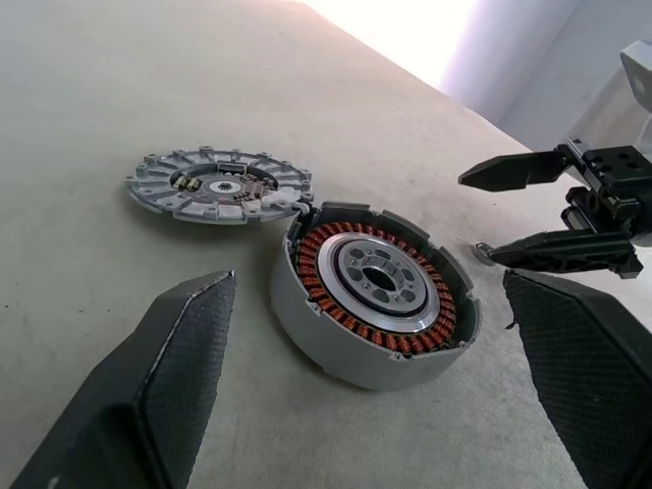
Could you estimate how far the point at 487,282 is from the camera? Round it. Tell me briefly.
From the viewpoint of this photo, the point at 487,282 is 9 inches away.
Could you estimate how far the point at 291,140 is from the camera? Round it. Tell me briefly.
From the viewpoint of this photo, the point at 291,140 is 12 inches away.
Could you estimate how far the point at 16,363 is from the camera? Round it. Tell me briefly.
From the viewpoint of this photo, the point at 16,363 is 5 inches away.
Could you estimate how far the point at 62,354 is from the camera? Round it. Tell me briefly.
From the viewpoint of this photo, the point at 62,354 is 5 inches away.
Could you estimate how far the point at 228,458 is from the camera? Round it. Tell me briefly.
From the viewpoint of this photo, the point at 228,458 is 5 inches away.
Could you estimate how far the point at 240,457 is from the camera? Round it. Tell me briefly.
From the viewpoint of this photo, the point at 240,457 is 5 inches away.
